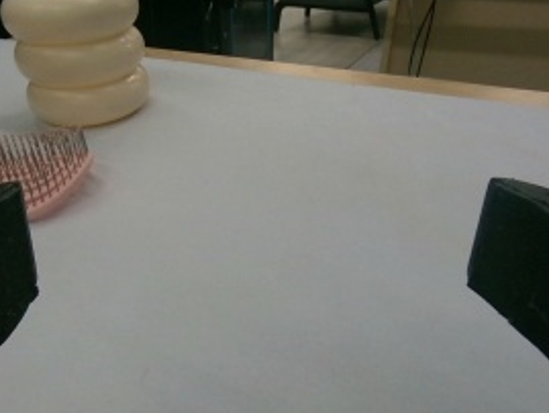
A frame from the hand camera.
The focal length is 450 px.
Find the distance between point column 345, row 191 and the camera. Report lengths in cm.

26.8 cm.

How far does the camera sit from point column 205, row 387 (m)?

0.157 m.

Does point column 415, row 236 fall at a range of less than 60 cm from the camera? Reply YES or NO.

YES.

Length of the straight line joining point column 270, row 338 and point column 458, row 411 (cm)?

6.8 cm.

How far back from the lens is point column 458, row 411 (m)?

0.154 m.

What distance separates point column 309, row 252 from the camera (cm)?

22.1 cm.

